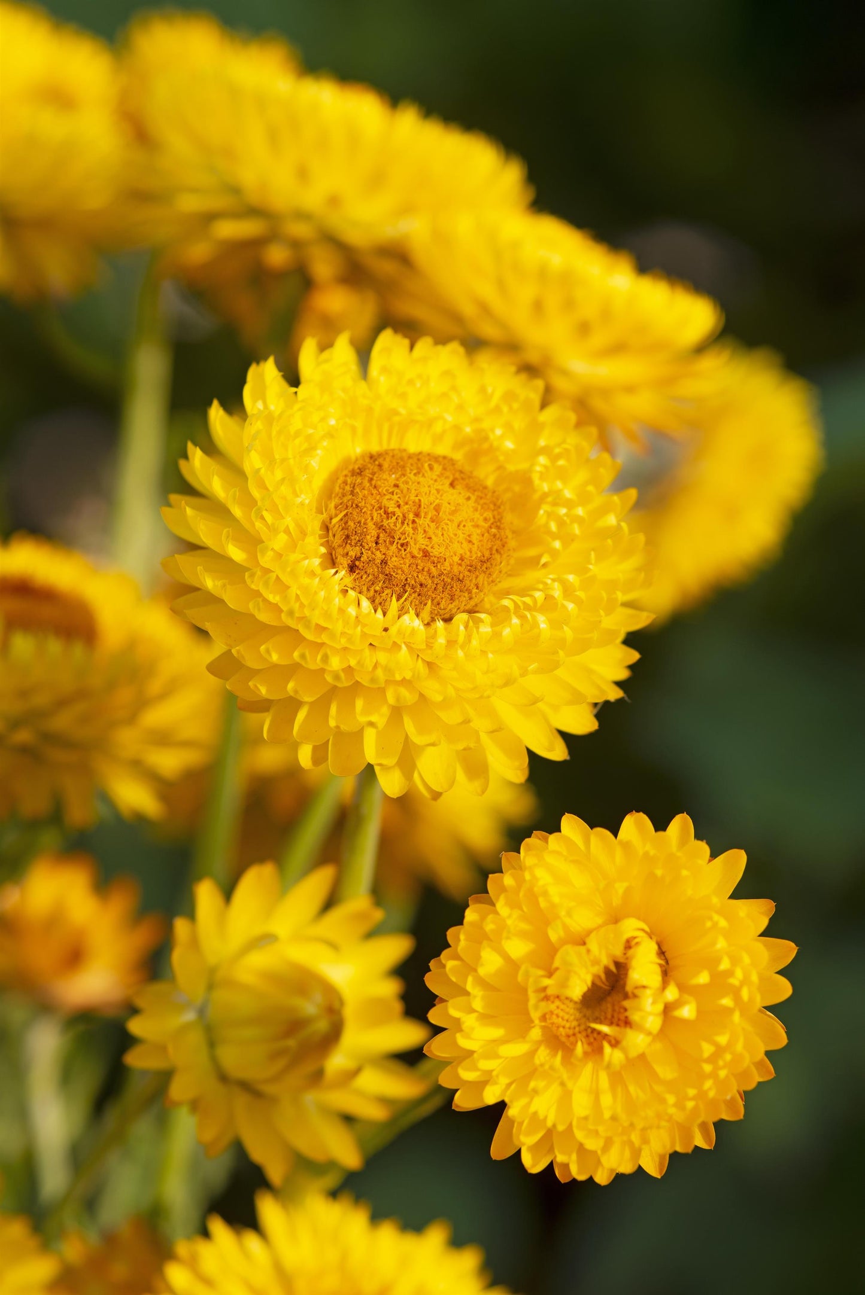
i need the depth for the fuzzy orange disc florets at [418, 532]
around 21.1 centimetres
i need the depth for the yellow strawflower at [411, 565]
around 21.1 centimetres
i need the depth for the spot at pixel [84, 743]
around 25.5 centimetres
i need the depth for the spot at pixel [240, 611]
around 20.3 centimetres
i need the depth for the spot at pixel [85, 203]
around 30.9 centimetres
